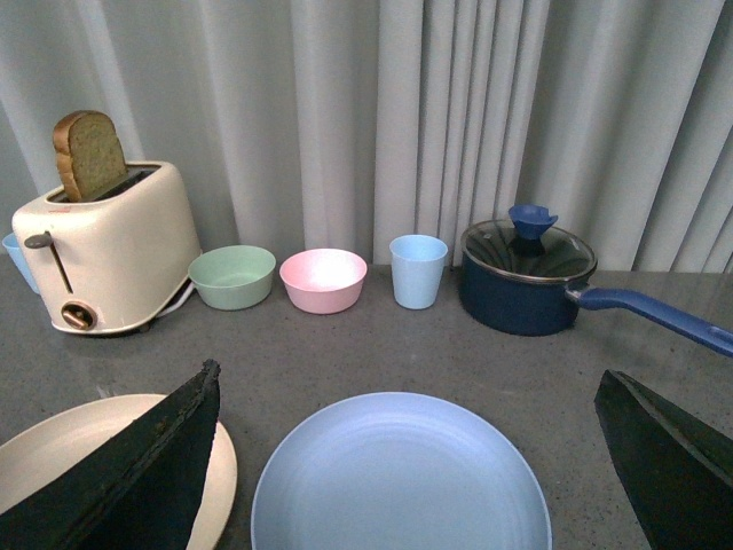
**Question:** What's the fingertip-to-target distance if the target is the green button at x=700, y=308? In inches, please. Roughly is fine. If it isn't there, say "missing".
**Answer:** missing

